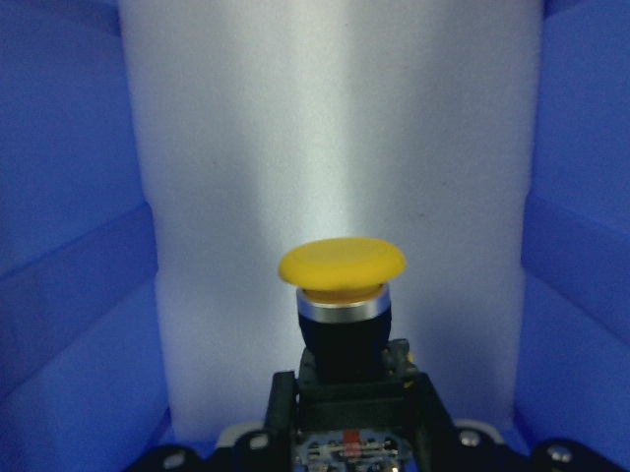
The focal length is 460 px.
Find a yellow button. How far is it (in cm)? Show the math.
Pixel: (350, 265)
Edges: (279, 267), (404, 267)
Size in pixels = 404 - 279 = 125 px
Physical size ≈ 4.2 cm
Depth = focal length · physical size / size in pixels = 460 · 4.2 / 125 = 15.5 cm
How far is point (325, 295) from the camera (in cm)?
14.6
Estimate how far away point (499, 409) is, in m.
0.252
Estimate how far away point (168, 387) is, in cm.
25.7
